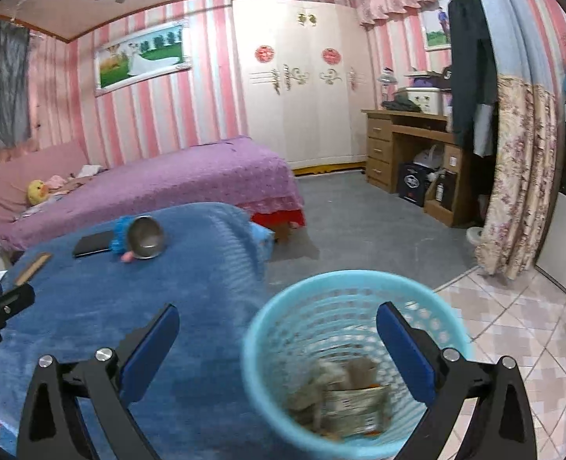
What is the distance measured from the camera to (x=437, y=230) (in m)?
1.360

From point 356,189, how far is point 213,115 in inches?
76.29

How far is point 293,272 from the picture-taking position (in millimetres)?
1153

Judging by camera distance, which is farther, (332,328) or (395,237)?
(395,237)

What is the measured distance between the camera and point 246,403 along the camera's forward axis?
180mm

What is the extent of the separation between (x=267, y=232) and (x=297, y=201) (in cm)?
52.0

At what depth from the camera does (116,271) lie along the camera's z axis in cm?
36.9

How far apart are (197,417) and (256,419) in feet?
0.183

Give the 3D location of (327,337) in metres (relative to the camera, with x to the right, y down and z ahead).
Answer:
(0.072, 0.173, 0.358)

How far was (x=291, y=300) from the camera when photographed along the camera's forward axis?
0.997 ft

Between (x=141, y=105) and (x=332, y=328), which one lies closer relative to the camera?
(x=332, y=328)

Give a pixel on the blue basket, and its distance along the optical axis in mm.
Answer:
(355, 288), 328 mm

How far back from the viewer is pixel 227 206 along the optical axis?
2.061 ft

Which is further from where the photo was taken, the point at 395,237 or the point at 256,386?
the point at 395,237

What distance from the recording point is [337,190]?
2143mm

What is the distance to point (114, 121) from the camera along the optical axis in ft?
7.537

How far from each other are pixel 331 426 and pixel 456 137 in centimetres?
146.3

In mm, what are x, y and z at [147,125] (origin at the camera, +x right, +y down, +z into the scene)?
(-1692, -1319, 2478)
